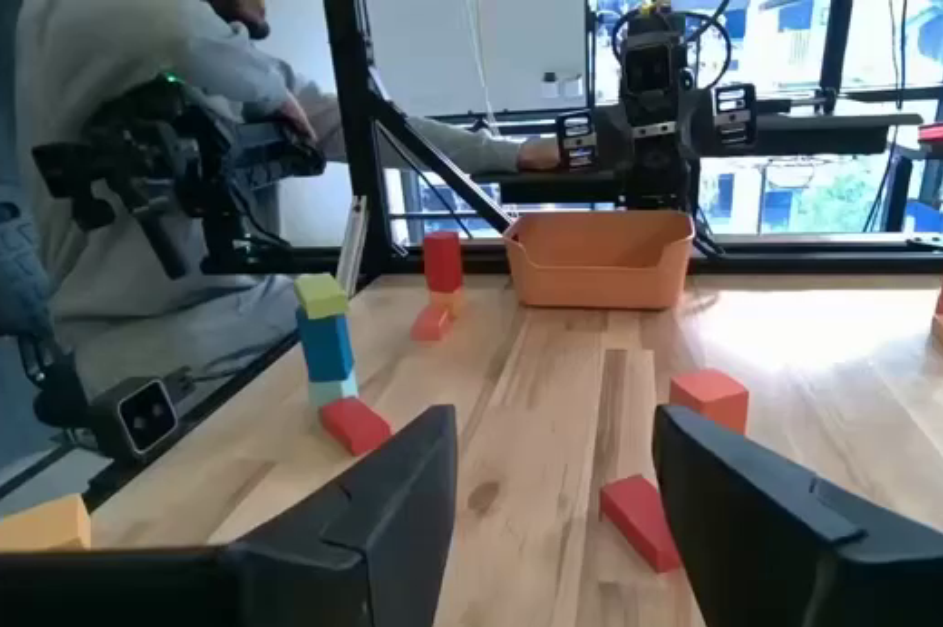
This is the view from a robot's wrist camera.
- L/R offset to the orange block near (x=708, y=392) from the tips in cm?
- right 9.4 cm
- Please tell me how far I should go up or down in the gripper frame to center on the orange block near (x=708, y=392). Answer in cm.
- down 8.5 cm
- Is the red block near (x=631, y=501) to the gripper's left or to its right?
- right
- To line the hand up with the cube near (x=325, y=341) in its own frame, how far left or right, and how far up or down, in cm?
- left 15.0 cm, down 11.1 cm
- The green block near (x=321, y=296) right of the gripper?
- no
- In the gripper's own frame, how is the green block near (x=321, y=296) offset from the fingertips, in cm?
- left 14.5 cm, down 7.1 cm, forward 30.5 cm
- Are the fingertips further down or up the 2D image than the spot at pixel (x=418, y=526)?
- up
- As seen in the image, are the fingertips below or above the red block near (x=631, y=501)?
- above
